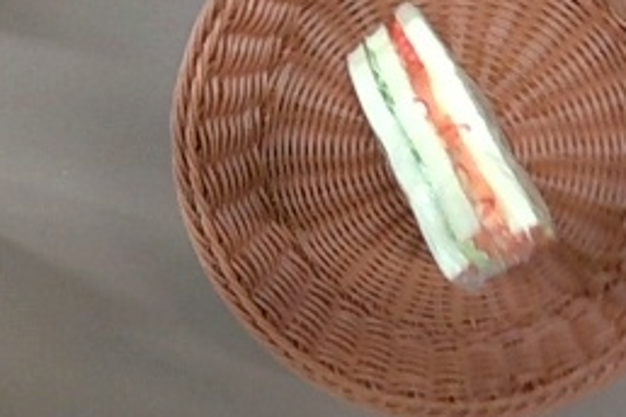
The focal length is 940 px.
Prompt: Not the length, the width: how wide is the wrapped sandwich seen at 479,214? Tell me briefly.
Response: Roughly 5.3 centimeters.

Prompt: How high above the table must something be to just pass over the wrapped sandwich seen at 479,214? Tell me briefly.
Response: It reaches 12.7 centimeters.

